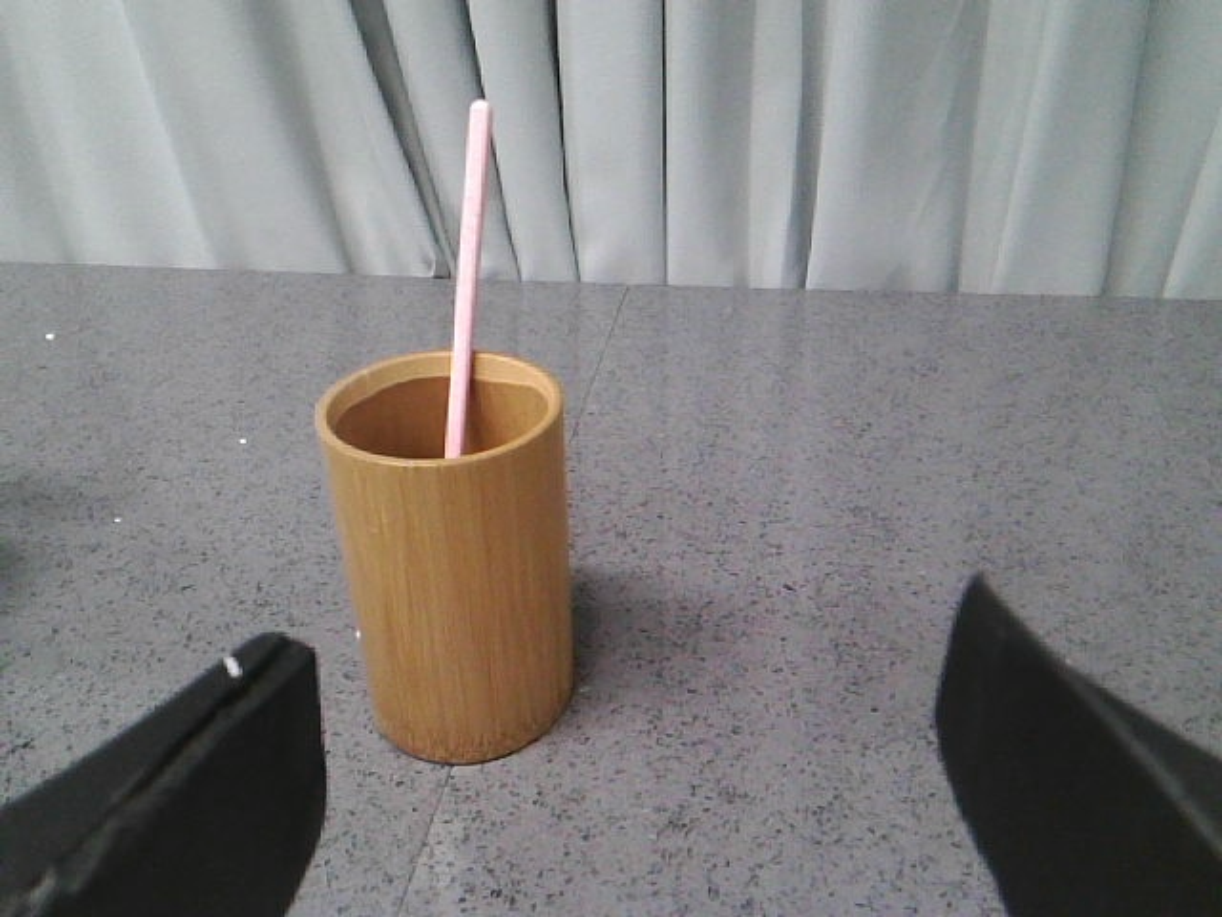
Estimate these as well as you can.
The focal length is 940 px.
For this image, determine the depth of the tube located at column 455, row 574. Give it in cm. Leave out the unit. 30
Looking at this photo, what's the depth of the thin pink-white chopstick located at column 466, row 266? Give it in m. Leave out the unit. 0.32
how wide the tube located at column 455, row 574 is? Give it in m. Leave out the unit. 0.07
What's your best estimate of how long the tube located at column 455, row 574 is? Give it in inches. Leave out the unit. 6
